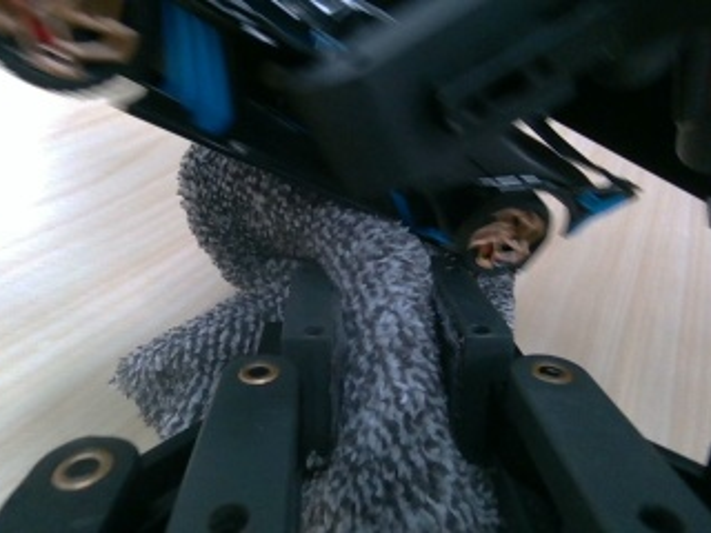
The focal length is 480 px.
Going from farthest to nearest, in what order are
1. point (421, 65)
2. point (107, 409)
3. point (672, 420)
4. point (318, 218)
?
1. point (672, 420)
2. point (107, 409)
3. point (318, 218)
4. point (421, 65)

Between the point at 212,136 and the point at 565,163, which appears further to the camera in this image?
the point at 565,163

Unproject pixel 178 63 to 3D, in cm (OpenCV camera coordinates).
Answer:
(-2.4, -2.7, 6.3)

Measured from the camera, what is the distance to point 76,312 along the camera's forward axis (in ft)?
0.54

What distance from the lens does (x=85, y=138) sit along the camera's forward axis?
22.4 cm

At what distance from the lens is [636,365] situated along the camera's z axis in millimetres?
234

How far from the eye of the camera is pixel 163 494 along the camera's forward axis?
2.50 inches

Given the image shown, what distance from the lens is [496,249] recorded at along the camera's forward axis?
10.8 cm

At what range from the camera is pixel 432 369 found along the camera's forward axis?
0.257ft

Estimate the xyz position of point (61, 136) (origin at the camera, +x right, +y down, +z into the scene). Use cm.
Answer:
(-13.9, -6.2, 22.0)

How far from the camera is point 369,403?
74mm

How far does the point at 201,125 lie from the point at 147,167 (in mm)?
173

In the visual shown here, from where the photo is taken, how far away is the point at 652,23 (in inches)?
2.69

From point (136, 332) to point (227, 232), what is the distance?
2.93 inches

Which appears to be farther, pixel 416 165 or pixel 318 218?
pixel 318 218

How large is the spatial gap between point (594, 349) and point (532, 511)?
7.55 inches

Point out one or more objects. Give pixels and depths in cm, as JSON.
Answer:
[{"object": "grey cloth", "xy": [383, 445], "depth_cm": 7.1}]
